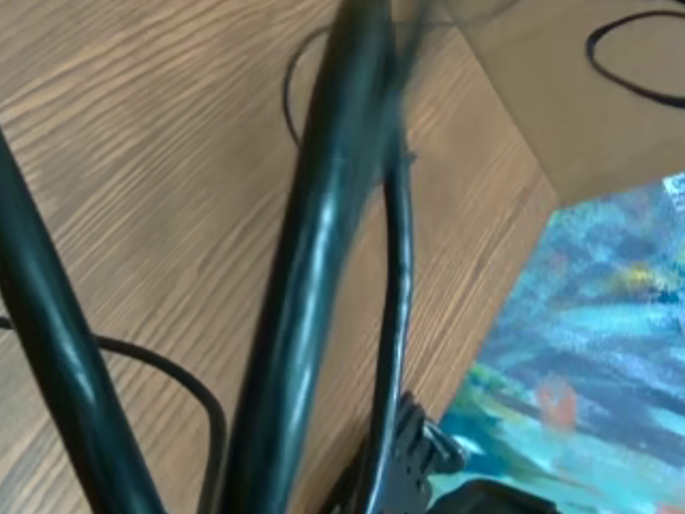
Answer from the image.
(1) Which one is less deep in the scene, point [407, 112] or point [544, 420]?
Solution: point [407, 112]
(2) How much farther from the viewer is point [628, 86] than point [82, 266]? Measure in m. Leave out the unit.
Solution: 0.365
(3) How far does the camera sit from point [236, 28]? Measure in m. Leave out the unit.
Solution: 0.583
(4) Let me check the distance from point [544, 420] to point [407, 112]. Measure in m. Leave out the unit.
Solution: 0.660
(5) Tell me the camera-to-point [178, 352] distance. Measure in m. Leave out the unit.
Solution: 0.468
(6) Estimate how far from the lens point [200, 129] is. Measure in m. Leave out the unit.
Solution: 0.529
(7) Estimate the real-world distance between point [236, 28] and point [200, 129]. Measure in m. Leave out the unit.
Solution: 0.108
